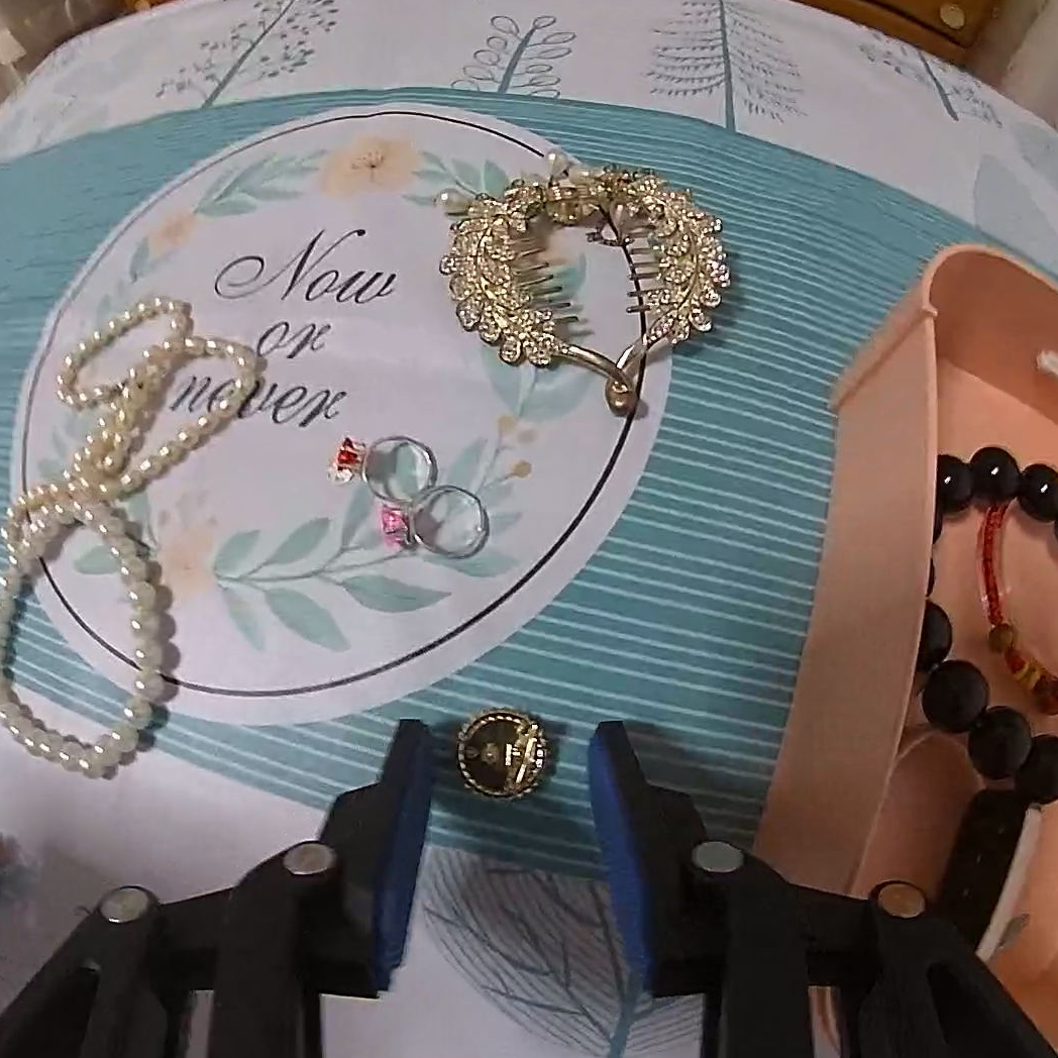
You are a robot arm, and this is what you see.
The round gold brooch located at <504, 756>: how wide in centimetres? Tell me briefly.
Just about 2.1 cm.
How far from the gold leaf-shaped hair comb located at <580, 273> is the round gold brooch located at <504, 756> in centimetres? Tell me briefly.
Around 12.3 cm.
Tell me how far into the scene the gold leaf-shaped hair comb located at <580, 273> sits, measured from the camera. Report lengths in centimetres. Tell me briefly.
The camera is 14.9 cm from the gold leaf-shaped hair comb located at <580, 273>.
Range to the peach box located at <874, 524> in centimetres? Tell me briefly.
I'd say 10.7 cm.
camera to the round gold brooch located at <504, 756> distance pls
Report lengths in centimetres. Tell me briefly.
Somewhere near 12.9 cm.
